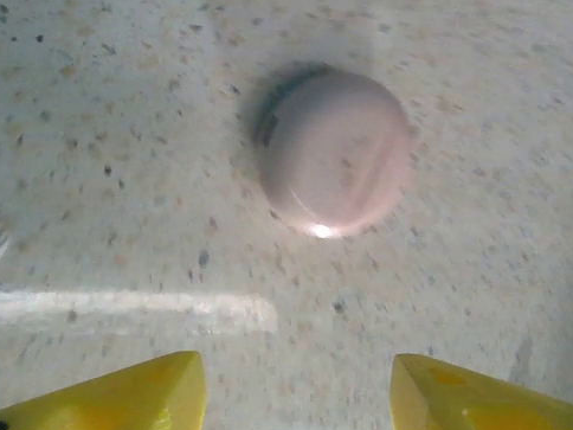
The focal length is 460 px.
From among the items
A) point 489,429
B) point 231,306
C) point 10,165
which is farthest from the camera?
point 231,306

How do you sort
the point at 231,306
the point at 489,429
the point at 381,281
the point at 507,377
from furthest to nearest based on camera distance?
the point at 507,377, the point at 381,281, the point at 231,306, the point at 489,429

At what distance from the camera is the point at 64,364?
0.465 feet

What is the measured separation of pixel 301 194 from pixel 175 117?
0.133 ft

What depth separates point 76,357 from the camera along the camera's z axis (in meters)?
0.143

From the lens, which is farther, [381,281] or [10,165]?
[381,281]

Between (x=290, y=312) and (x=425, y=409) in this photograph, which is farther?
(x=290, y=312)

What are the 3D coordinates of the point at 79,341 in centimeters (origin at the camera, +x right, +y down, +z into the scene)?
(-6.3, 3.9, 14.1)

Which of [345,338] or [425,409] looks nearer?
[425,409]

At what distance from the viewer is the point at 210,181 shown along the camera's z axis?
0.137 metres

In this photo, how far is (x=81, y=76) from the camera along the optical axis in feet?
0.364

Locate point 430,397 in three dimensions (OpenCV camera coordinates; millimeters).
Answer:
(23, 29, 72)

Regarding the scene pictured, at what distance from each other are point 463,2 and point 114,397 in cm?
15.2

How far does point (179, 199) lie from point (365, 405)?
5.78 inches

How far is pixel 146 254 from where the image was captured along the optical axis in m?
0.138

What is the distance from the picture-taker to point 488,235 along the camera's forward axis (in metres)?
0.209

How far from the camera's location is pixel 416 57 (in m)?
0.151

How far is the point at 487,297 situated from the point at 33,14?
0.221 m

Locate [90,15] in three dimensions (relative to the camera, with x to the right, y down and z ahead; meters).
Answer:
(-0.046, -0.047, 0.107)

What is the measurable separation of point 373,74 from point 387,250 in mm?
71

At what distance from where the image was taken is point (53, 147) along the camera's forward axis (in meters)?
0.115

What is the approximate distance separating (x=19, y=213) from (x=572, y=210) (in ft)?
0.796

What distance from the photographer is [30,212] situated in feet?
0.391
